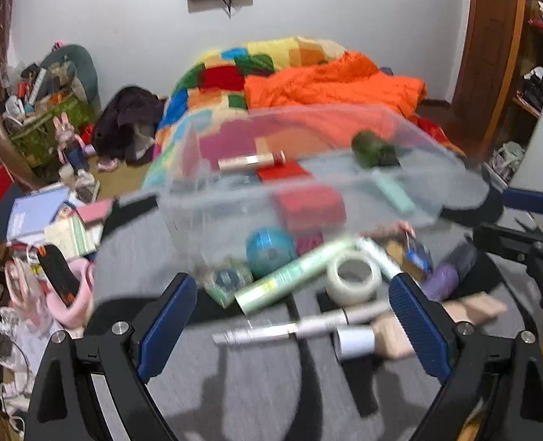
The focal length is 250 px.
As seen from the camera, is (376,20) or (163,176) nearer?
(163,176)

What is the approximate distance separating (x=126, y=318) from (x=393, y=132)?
1.172 feet

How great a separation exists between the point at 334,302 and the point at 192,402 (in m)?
0.128

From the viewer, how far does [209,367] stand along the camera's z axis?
0.150 m

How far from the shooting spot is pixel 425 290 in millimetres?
152

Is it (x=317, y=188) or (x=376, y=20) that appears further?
(x=376, y=20)

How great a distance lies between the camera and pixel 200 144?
11.59 inches

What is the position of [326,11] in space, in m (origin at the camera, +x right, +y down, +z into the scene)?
(0.345, -1.436, 1.259)

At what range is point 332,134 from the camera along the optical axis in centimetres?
31.0

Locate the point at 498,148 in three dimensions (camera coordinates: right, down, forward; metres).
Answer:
(1.433, -0.437, 1.055)

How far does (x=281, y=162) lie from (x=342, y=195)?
0.488 feet

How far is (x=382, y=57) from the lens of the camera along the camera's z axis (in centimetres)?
155.6

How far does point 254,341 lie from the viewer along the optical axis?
162mm

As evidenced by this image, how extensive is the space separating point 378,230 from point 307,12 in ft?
5.780

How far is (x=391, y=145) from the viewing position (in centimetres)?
27.8

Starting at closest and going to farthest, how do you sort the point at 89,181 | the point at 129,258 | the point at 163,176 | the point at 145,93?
the point at 129,258, the point at 163,176, the point at 89,181, the point at 145,93

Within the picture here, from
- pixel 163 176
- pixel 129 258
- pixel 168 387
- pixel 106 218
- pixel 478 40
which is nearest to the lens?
pixel 168 387

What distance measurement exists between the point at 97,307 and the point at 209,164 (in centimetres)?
21.6

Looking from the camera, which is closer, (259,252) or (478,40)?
(259,252)

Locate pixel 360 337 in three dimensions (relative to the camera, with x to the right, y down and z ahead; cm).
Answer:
(5.5, 7.5, 14.0)

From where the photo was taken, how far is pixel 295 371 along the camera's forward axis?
14.5 cm

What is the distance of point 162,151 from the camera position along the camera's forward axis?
679 millimetres
